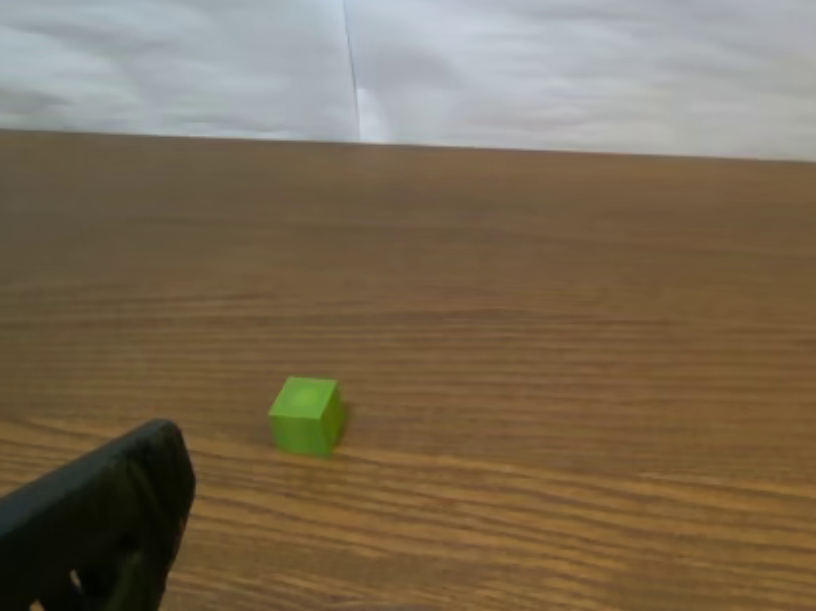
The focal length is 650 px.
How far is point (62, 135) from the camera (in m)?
0.69
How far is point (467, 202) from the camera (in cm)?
54.9
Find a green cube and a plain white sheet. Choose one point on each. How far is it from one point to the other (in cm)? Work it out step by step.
Green cube: at (305, 414), depth ≈ 30.5 cm
Plain white sheet: at (103, 14), depth ≈ 62.8 cm
Gap in the image plane ≈ 43.2 cm
Depth gap = 62.8 - 30.5 = 32.3 cm
Total distance = √(gap in the image plane² + depth gap²) = √(43.2² + 32.3²) = 53.9 cm
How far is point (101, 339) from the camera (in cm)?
40.0
